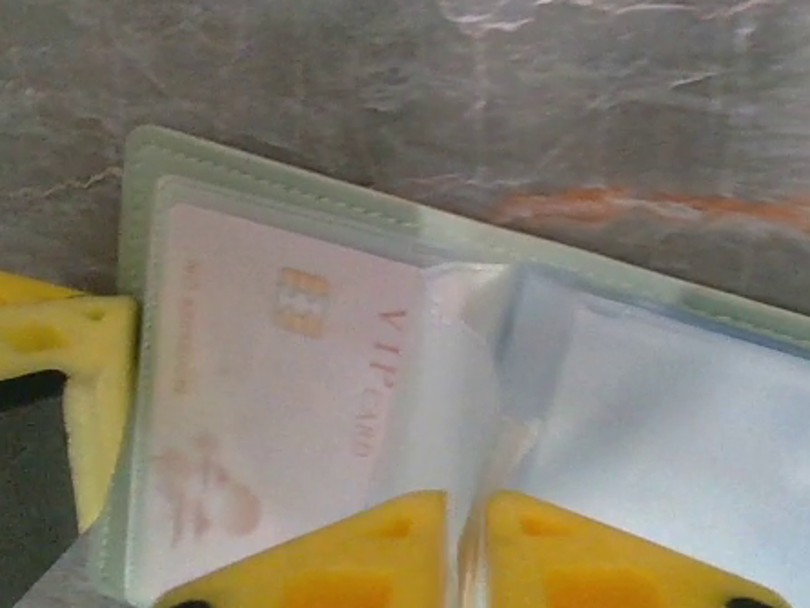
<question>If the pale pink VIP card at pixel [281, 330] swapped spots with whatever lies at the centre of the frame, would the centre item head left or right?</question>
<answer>Left.</answer>
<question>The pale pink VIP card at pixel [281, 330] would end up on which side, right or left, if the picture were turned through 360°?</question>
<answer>Left.</answer>
